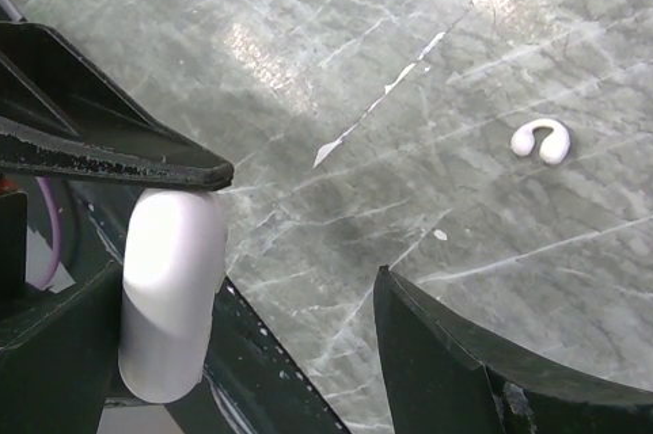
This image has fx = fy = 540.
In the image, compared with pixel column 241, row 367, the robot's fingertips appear higher.
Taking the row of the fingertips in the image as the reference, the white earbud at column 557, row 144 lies above it.
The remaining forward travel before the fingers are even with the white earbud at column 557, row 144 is 4.8 inches.
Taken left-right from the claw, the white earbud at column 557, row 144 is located 6.1 inches right.
